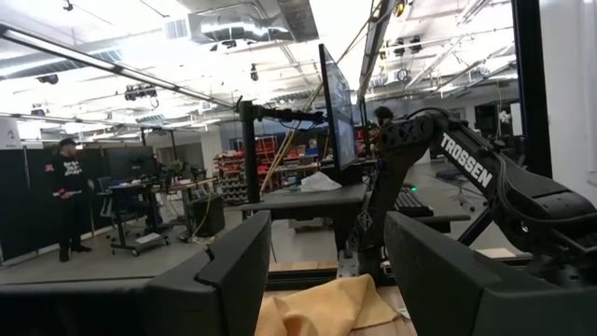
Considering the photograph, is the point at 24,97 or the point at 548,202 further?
the point at 24,97

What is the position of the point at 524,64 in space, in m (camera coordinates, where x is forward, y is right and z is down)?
(0.584, 0.437, -0.207)

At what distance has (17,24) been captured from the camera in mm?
3090

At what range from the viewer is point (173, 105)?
16.677ft

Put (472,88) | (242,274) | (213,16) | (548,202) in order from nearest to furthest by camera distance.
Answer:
(242,274), (548,202), (213,16), (472,88)

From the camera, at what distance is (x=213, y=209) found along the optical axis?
385.0 centimetres

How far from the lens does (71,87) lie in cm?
459.4

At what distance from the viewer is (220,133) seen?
5.135m

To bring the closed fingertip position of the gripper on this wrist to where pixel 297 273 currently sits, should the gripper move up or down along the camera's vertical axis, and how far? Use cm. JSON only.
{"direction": "down", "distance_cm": 24.3}

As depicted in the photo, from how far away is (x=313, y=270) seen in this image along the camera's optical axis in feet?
2.500

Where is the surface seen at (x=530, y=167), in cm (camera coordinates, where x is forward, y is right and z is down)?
(60.4, 46.3, -0.7)

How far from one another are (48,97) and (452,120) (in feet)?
19.003

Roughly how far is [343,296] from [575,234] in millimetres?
408

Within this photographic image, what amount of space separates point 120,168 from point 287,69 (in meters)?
2.949

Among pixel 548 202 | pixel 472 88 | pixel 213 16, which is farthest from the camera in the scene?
pixel 472 88

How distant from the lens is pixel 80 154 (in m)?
3.960

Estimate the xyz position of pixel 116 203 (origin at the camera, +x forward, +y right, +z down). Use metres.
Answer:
(3.839, -2.369, 0.423)

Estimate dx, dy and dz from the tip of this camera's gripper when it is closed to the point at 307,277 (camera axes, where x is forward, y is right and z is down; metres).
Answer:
(0.641, 0.005, 0.247)

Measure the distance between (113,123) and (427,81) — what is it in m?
5.124

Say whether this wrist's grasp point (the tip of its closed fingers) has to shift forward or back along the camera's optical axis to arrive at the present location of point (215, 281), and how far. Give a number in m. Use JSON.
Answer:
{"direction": "back", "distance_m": 0.051}

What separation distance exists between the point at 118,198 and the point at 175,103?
6.405 ft

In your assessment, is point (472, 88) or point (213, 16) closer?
point (213, 16)

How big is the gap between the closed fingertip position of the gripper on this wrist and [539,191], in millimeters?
315

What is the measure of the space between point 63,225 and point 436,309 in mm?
4892

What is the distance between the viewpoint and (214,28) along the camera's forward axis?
11.046ft

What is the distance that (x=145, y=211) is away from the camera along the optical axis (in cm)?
392.2
